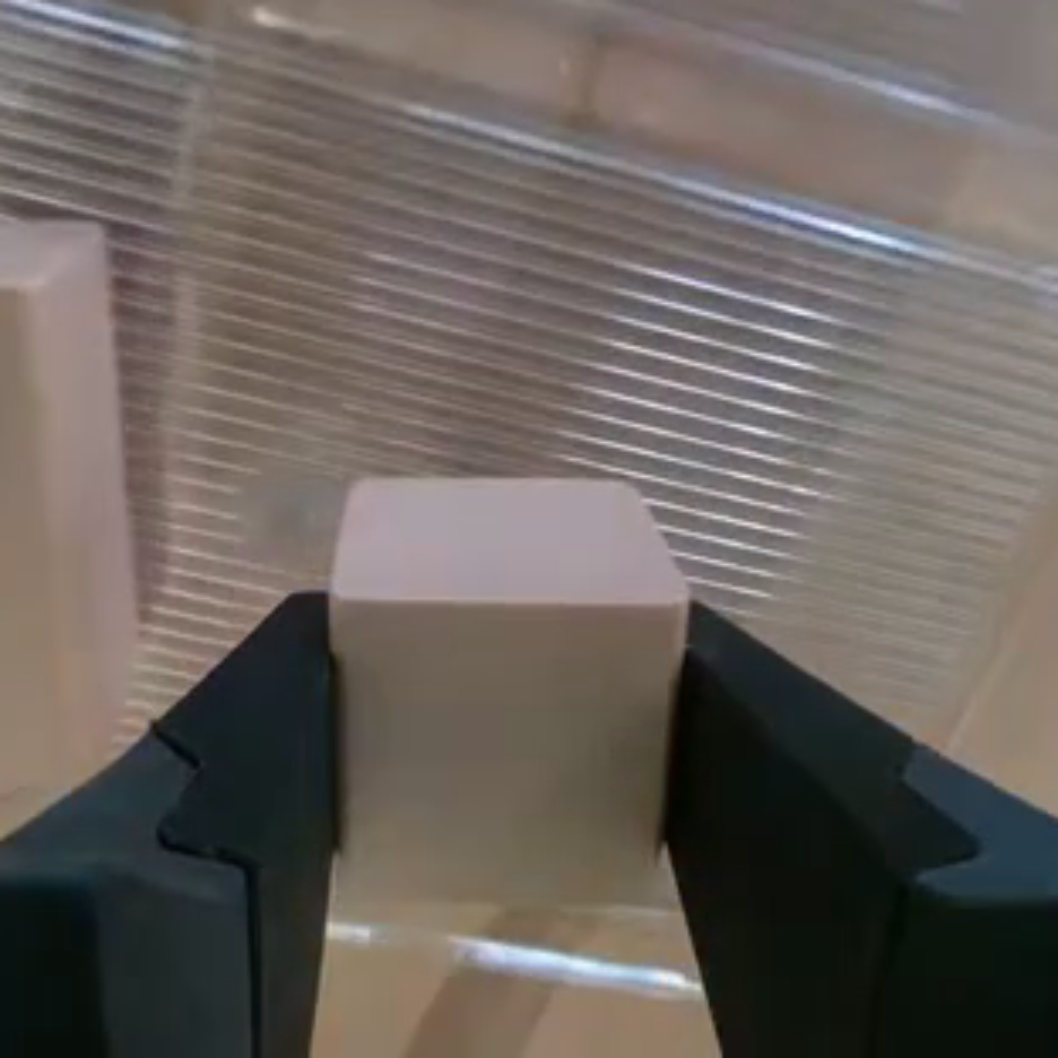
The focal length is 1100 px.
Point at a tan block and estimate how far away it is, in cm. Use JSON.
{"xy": [506, 595], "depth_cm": 8.6}
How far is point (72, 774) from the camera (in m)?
0.131
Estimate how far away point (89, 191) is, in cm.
12.4
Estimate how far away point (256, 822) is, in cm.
6.3
